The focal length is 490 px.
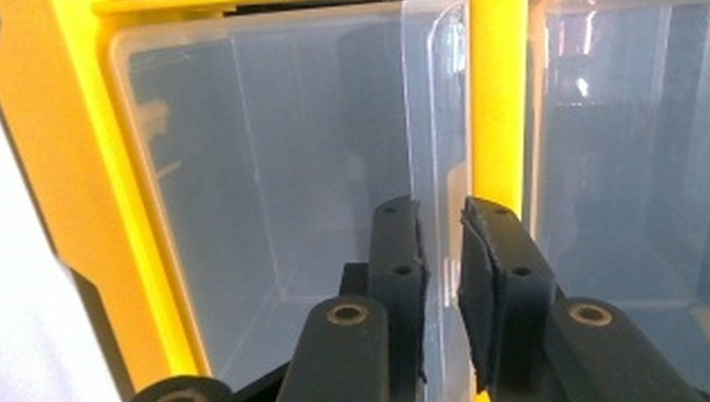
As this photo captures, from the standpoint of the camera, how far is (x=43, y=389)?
12.9cm

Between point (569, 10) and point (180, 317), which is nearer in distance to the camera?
point (569, 10)

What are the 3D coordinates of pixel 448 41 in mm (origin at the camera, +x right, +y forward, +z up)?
(17, 87, 28)

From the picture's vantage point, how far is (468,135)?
0.092 m

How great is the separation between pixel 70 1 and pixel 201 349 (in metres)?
0.091

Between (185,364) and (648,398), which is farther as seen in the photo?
(185,364)

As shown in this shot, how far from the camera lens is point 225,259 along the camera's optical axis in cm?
12.3

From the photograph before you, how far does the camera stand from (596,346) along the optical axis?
0.062 metres

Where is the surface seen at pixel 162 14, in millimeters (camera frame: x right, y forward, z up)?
(-44, 119, 43)

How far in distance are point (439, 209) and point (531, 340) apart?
1.20 inches

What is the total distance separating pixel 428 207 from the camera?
0.310 ft

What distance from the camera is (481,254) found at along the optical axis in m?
0.082

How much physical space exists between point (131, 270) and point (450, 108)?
92 millimetres

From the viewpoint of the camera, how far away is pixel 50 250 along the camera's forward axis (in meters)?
0.133

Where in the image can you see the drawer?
[264, 183]

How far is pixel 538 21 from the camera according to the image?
102 mm

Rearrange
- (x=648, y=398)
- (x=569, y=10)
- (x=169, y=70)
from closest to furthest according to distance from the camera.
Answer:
(x=648, y=398) < (x=569, y=10) < (x=169, y=70)

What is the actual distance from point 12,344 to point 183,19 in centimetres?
8.7
